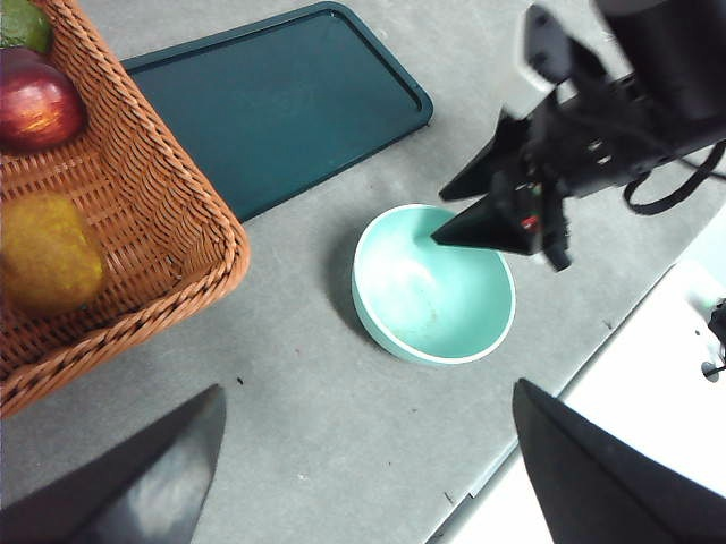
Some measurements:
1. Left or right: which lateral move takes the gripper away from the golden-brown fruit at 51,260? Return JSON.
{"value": "right"}
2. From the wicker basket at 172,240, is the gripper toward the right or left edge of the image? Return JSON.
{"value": "right"}
